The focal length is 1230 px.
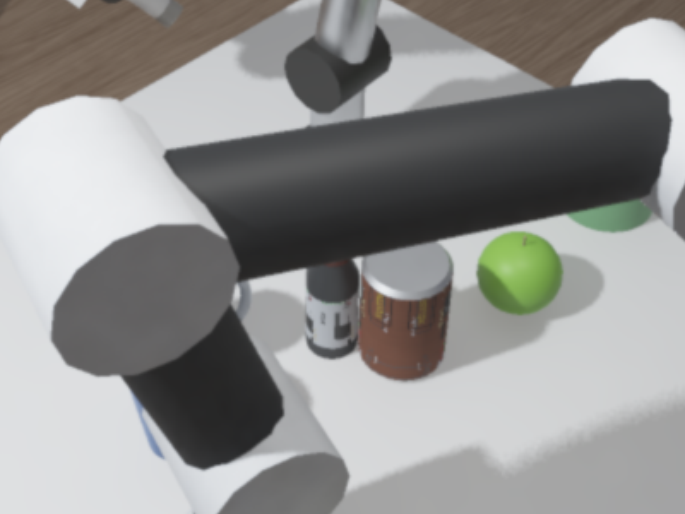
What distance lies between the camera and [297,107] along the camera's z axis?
1310mm

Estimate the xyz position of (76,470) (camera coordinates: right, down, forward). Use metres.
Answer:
(-0.213, 0.171, 0.984)

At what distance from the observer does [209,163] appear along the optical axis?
24.12 inches

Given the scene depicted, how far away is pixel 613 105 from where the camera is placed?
0.722 meters

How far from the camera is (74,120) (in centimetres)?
60.2

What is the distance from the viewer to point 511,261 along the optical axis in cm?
106.6

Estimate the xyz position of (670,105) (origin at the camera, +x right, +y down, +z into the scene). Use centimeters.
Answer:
(19.1, -8.9, 73.7)

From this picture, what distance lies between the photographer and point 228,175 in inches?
24.05

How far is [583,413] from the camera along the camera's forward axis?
3.398 ft

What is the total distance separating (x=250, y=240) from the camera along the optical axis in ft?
2.015

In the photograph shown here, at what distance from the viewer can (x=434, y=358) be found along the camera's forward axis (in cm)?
104.4
